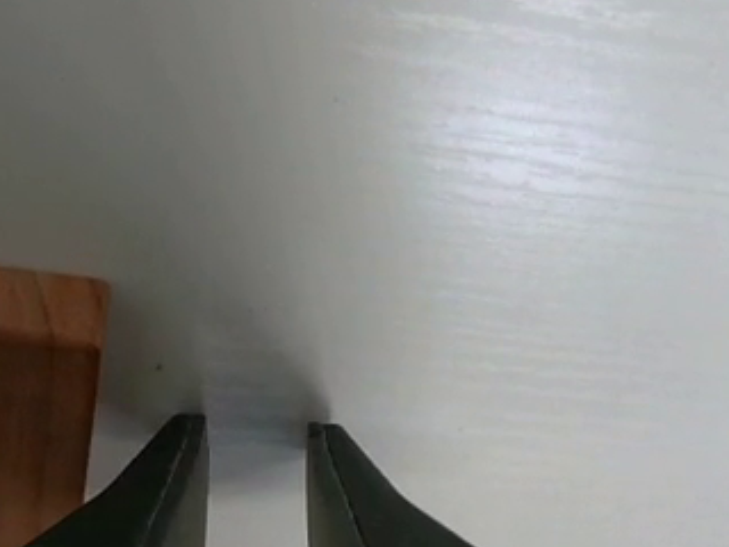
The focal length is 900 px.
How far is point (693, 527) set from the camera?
0.182 meters

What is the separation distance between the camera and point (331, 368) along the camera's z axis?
0.142 metres

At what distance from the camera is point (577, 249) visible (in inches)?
5.27

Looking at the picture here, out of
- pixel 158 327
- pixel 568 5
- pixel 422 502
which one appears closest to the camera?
pixel 568 5

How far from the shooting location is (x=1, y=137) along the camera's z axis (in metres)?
0.110

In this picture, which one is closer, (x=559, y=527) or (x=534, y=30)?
(x=534, y=30)

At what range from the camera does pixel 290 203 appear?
0.122 metres

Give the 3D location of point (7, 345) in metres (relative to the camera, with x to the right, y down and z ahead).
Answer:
(-0.047, 0.009, 0.113)

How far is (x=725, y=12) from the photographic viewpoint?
11.4 cm

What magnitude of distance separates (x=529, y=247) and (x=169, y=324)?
5.4 cm

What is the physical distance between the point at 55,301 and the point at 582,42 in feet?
0.249

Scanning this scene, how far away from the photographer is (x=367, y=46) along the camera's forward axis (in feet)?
0.361

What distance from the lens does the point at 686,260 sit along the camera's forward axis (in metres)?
0.138

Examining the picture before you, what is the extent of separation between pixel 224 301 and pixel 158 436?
0.022 meters

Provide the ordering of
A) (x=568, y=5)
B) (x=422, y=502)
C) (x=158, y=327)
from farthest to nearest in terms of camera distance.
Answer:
1. (x=422, y=502)
2. (x=158, y=327)
3. (x=568, y=5)

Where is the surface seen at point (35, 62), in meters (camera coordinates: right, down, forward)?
(-0.039, -0.025, 0.104)

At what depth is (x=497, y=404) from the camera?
15.3 cm

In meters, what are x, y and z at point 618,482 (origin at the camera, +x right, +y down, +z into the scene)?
(0.046, 0.039, 0.170)

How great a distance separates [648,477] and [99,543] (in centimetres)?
11.5

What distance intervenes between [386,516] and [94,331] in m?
0.048

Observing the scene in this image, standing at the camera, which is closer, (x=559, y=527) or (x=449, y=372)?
(x=449, y=372)

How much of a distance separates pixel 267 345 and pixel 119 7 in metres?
0.056

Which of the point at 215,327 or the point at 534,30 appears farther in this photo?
the point at 215,327
